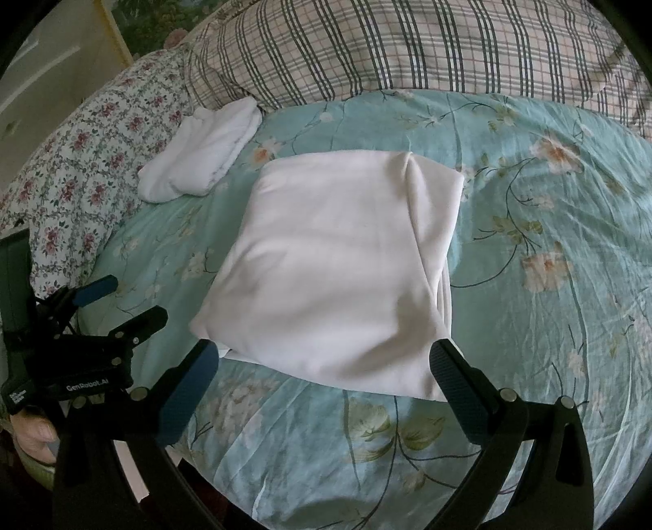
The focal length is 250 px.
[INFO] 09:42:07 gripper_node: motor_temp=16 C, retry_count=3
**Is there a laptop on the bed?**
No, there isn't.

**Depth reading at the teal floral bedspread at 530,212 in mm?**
219 mm.

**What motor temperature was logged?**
16 C

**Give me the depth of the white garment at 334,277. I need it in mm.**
213 mm.

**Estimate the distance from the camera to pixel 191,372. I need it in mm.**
83 mm.

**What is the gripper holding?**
The gripper's jaws are open and don't appear to be holding anything.

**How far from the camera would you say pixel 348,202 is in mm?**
265 mm.

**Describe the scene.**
A folded white cloth lies on a teal sheet with a floral print, with a smaller white bundle of fabric behind it. Plaid and floral fabrics are at the back of the bed. Black gripper parts reach in from the bottom, and part of a hand shows at the lower left.

